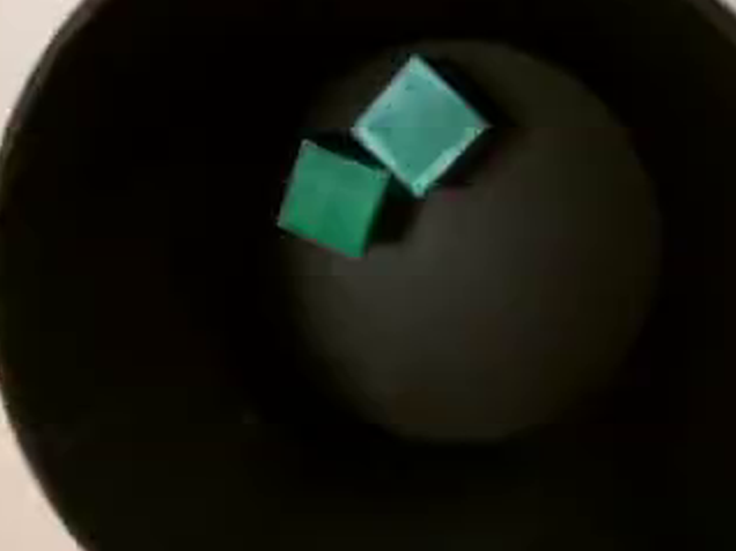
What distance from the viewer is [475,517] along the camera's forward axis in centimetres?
19.5

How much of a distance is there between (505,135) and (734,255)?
65mm

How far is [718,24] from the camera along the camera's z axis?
11.1cm

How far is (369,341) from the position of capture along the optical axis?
22.4cm

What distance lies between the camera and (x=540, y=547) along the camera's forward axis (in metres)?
0.18

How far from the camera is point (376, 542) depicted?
188mm

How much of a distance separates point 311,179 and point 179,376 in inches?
2.23

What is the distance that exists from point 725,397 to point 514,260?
2.63 inches

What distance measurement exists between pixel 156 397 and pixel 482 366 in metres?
0.09

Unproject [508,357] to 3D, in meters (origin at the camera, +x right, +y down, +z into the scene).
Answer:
(0.036, 0.022, 0.219)

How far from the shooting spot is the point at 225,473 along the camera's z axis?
0.611 ft

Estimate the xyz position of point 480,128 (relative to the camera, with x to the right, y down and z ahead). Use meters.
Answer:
(0.023, -0.031, 0.191)

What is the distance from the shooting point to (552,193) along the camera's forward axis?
208 millimetres

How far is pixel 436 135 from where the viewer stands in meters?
0.19

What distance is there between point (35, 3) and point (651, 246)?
0.556 ft

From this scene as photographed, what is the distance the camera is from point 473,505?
0.20 m

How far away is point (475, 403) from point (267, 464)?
60 millimetres

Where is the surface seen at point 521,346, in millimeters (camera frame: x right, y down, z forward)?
(39, 19, 218)
